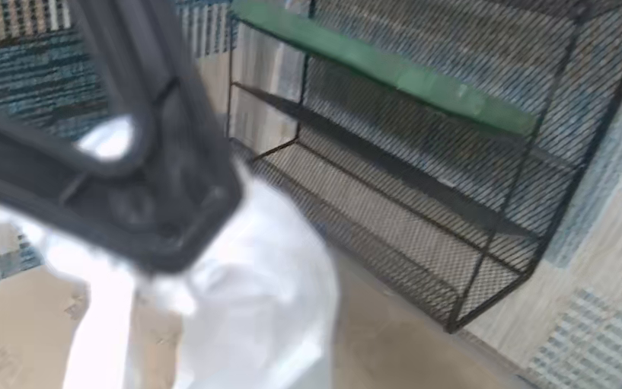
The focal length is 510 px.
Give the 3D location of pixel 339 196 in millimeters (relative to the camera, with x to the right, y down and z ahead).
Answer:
(27, 5, 713)

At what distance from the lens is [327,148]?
0.72 meters

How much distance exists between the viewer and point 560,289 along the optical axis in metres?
0.58

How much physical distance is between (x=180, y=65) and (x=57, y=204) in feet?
0.07

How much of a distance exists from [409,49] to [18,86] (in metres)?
0.43

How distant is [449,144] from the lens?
0.61m

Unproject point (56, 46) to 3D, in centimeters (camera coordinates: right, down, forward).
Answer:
(-28.5, -15.9, 54.5)

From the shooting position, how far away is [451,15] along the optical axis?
1.922ft

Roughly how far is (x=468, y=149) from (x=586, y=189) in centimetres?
10.3

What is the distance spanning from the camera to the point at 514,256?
0.58m

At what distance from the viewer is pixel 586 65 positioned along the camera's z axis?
0.50 meters

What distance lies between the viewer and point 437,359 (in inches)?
23.18

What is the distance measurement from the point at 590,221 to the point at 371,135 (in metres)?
0.23

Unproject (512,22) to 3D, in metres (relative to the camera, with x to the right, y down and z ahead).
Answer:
(0.161, -0.135, 0.548)

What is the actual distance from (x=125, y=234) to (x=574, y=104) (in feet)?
1.66

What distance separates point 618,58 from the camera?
0.48 m

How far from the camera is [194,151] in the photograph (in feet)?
0.20
